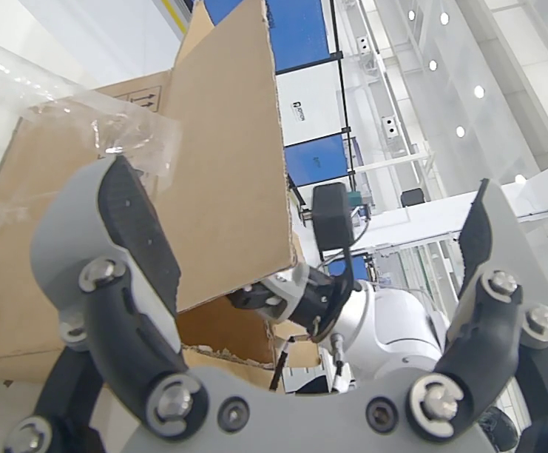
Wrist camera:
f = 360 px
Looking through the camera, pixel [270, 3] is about 2.402 metres away.
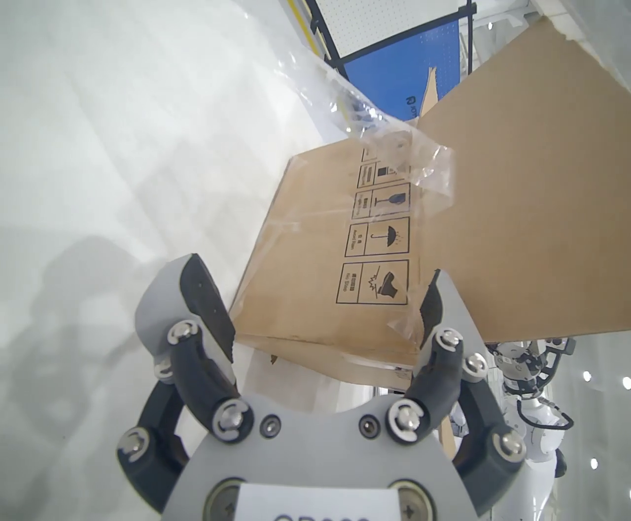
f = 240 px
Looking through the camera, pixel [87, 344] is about 0.127 metres away.
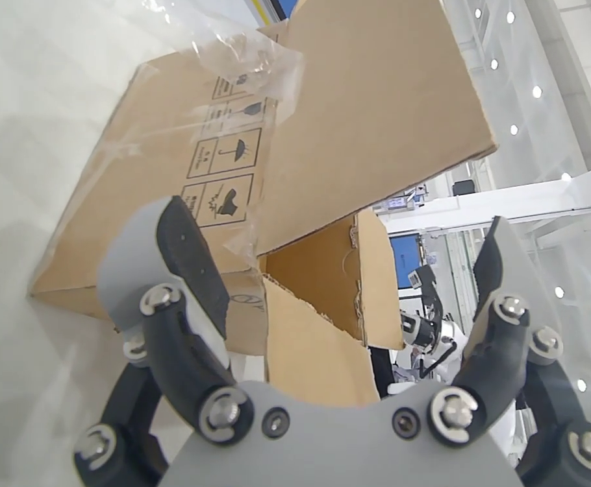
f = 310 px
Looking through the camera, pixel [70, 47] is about 0.250 metres away.
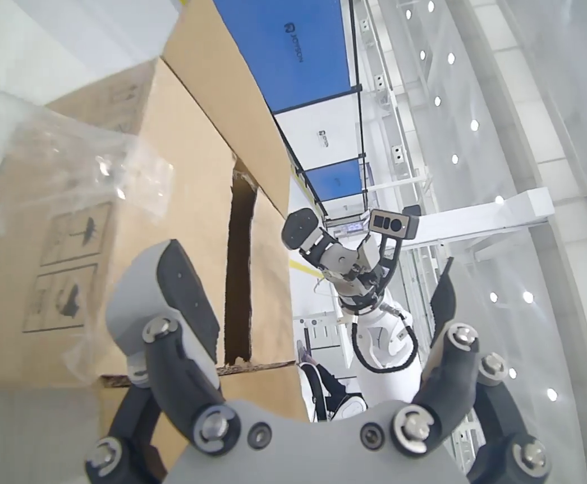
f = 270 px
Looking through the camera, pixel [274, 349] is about 0.343 metres away.
